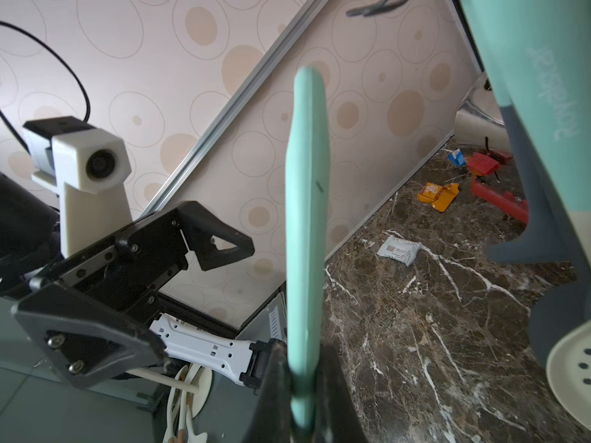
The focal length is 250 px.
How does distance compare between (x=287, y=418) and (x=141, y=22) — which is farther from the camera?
(x=141, y=22)

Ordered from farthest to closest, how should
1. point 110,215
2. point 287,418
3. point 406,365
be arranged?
point 406,365
point 110,215
point 287,418

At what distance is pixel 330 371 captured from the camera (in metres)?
0.08

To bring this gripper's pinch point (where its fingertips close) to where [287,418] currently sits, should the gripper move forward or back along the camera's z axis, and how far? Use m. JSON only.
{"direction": "back", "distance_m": 0.031}

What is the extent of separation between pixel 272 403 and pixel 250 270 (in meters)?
0.71

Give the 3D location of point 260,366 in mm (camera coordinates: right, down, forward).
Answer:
(-60, 239, 441)

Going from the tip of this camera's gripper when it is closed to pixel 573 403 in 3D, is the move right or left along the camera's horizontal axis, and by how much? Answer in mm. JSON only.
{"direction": "right", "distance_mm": 207}

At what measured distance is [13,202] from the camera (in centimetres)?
19.4

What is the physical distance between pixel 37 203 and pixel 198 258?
0.13 meters

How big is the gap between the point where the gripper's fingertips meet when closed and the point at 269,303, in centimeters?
72.9

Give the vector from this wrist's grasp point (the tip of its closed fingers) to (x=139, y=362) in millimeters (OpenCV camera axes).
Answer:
(-92, 24, 47)

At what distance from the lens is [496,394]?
0.30m

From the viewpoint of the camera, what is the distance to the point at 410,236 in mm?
530

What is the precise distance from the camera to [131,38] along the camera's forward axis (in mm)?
480

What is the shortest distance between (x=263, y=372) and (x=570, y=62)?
48.6 cm

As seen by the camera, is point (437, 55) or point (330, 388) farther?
point (437, 55)

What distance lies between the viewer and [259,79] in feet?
1.71

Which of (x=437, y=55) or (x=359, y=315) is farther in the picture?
(x=437, y=55)

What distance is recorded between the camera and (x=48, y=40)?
46.3cm

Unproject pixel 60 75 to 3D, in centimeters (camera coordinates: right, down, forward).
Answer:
(-44.7, -26.0, 48.6)

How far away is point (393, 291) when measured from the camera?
0.49 meters

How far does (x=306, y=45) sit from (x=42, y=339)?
1.934 feet

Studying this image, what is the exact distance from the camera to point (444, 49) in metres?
0.58

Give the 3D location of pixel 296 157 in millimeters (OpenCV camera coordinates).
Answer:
(0, -17, 69)

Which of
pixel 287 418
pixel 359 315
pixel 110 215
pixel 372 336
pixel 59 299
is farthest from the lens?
pixel 359 315

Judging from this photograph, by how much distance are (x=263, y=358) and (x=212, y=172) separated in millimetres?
404

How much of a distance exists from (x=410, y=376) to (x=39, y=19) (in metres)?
0.84
